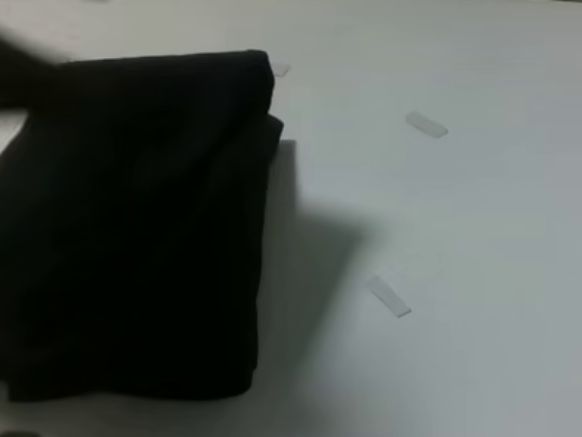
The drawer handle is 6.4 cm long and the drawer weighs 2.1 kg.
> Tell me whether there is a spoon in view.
No, there is no spoon in view.
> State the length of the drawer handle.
The drawer handle is 6.4 cm long.
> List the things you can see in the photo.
There is a black folded cloth, a few small pale strips that look like tape, a white surface and a blurry dark shape at the left edge.
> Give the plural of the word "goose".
Geese
> How far is pixel (285, 194) from me, looking through this camera? In cm, please.
From where the picture was taken, pixel (285, 194) is about 55.9 centimeters away.
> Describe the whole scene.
A folded piece of black fabric lies on the left side of a plain white surface and casts a soft shadow to its right. A few small pale strips, possibly tape, are stuck to the surface, and a dark blurry shape reaches in from the upper left.
